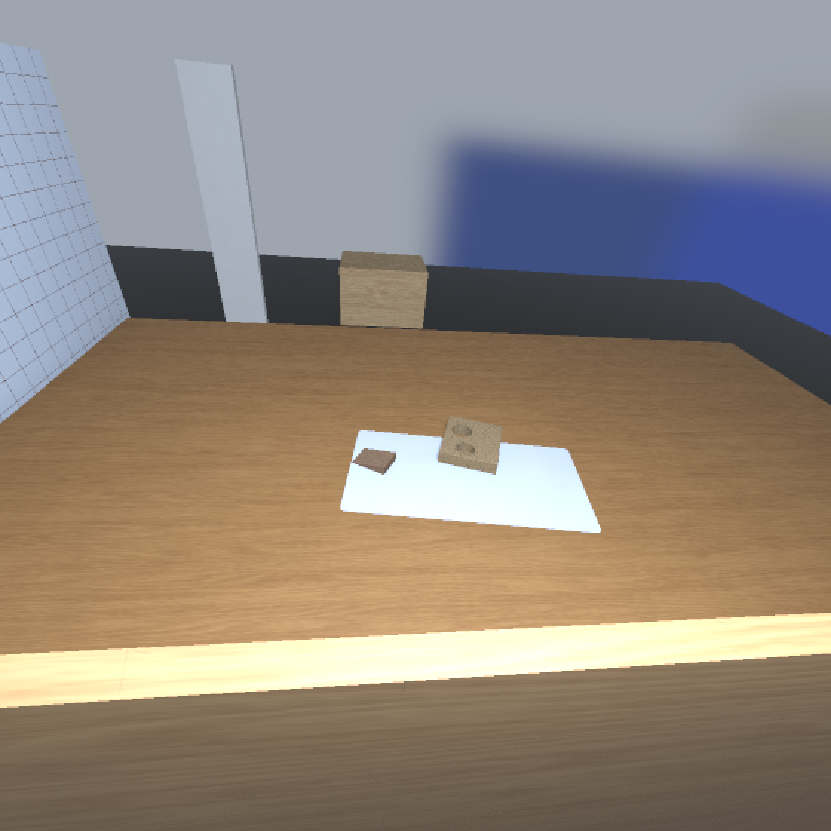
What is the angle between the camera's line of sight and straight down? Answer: 54°.
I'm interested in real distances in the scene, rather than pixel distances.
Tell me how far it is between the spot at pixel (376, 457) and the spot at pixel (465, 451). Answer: 17.4 centimeters.
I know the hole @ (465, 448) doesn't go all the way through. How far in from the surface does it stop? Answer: 1.9 centimeters.
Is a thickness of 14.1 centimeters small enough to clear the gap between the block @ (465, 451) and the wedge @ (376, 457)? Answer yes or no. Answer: No.
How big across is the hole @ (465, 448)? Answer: 3.6 centimeters.
